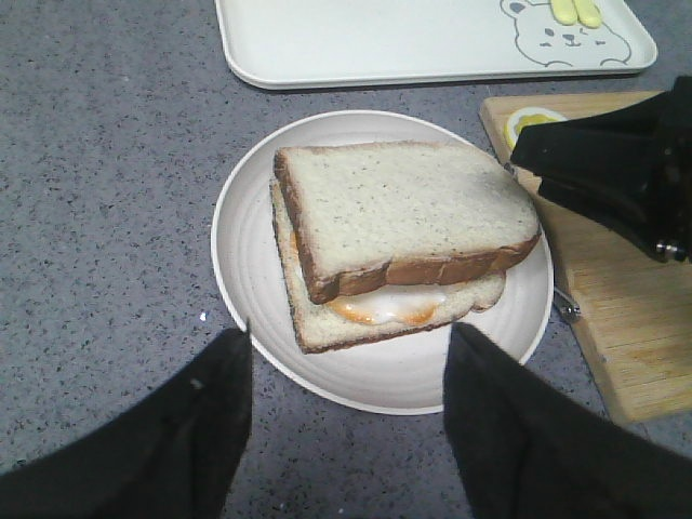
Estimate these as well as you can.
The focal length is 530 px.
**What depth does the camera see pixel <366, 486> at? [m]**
I'd estimate 0.260 m.

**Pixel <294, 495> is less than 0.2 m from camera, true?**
Nope

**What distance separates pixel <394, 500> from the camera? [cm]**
Looks like 25.9 cm.

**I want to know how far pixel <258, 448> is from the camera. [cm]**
I'd estimate 26.1 cm.

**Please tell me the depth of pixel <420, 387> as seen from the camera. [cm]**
28.2 cm, roughly.

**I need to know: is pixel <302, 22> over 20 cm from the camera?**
Yep

